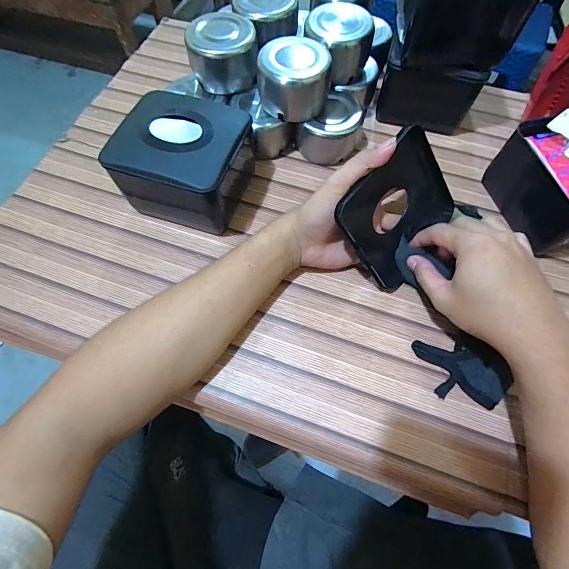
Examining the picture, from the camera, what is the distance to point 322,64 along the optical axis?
356 millimetres

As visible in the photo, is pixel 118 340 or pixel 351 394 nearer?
pixel 118 340

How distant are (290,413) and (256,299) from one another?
111 mm

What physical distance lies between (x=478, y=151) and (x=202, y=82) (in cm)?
36.6

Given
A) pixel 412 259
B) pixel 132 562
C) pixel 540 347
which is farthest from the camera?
pixel 132 562

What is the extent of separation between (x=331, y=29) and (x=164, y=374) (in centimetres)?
42.5

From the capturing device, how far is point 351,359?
1.045ft

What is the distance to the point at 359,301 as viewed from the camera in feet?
1.131

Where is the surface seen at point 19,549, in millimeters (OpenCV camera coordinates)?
(-148, 148, 180)

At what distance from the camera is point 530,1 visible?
0.301 m

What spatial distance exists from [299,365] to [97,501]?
12.66 inches

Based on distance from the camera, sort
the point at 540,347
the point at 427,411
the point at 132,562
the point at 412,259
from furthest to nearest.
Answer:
the point at 132,562, the point at 412,259, the point at 427,411, the point at 540,347

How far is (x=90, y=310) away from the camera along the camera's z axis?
0.341 m

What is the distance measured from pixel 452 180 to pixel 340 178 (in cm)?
21.5

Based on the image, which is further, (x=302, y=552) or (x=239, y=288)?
(x=302, y=552)

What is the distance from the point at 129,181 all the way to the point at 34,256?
0.483ft

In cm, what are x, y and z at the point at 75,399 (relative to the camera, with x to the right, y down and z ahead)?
(-15.5, 8.5, 23.8)

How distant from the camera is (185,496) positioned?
409 mm

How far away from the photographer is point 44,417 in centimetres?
22.8

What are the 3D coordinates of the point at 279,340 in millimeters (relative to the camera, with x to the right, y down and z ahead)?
(-5, 57, 327)

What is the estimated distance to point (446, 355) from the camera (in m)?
0.316

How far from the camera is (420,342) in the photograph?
0.323 metres
